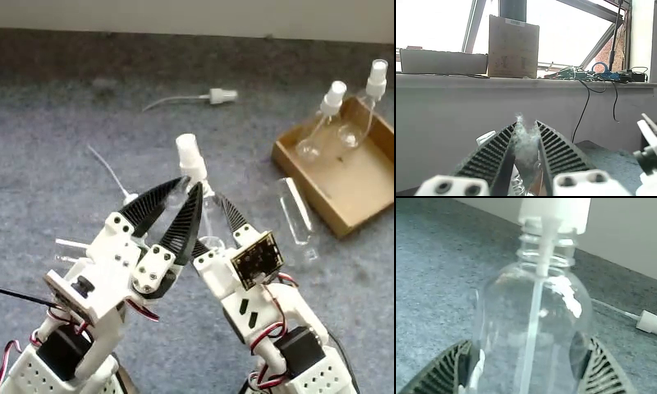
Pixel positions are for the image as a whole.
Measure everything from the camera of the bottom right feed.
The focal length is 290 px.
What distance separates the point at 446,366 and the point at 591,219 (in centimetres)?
42.8

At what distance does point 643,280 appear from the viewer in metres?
0.452

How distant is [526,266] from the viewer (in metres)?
0.095

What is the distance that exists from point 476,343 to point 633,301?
1.104 feet

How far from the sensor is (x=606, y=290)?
0.414 m

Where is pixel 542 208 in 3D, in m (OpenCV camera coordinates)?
(0.005, -0.027, 0.089)

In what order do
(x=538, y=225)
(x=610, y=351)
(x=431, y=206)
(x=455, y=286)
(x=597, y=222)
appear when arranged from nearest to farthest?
(x=538, y=225) < (x=610, y=351) < (x=455, y=286) < (x=597, y=222) < (x=431, y=206)

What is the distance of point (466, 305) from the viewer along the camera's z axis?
1.134 ft

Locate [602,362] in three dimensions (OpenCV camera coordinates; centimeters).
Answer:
(2.6, 2.3, 10.3)

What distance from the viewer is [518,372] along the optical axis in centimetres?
10.1

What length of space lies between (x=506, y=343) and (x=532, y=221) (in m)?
0.041

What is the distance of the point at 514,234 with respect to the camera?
0.526 metres

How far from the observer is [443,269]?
40.3cm

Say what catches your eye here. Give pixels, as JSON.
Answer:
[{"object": "clear bottle", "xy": [530, 306]}]

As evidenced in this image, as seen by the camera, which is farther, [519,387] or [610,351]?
[610,351]

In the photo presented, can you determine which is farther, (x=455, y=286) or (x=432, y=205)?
(x=432, y=205)

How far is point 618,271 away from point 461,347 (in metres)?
0.398

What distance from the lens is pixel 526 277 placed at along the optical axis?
94 millimetres
